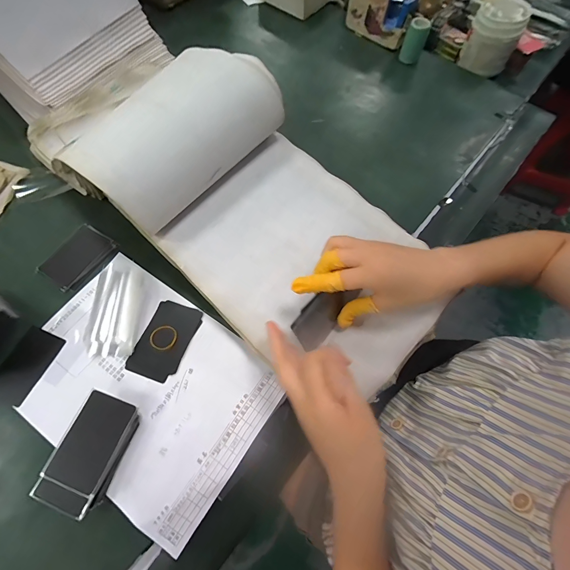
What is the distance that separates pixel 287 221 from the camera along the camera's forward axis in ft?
1.352

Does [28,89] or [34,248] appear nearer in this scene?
[34,248]

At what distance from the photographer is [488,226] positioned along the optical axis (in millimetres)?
1424

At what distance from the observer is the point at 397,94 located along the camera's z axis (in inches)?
23.51

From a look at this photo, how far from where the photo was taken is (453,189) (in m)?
0.515

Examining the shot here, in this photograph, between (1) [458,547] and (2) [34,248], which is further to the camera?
(2) [34,248]

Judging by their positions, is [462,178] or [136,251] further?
[462,178]

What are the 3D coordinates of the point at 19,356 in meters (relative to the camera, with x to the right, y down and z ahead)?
(-0.324, 0.087, 0.377)

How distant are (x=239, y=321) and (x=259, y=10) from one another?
0.742 metres

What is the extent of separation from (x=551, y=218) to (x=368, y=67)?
55.68 inches

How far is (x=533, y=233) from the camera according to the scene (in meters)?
0.375

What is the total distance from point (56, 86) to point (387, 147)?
0.566 m

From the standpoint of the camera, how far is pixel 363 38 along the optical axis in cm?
66.2

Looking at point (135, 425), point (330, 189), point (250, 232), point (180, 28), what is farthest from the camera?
point (180, 28)

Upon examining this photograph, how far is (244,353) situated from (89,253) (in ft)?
0.871

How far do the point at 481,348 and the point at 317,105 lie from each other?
0.492 metres

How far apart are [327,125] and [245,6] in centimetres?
40.2

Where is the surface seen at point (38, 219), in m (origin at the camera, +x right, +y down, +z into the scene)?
(-0.357, -0.094, 0.447)

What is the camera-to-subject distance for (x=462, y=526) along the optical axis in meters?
0.230

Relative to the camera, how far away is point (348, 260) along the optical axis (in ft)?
1.005

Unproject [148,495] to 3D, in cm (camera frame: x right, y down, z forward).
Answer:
(-14.2, 21.9, 32.2)

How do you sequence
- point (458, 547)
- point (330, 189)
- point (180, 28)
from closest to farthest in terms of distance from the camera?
point (458, 547) → point (330, 189) → point (180, 28)

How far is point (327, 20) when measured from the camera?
70.0cm
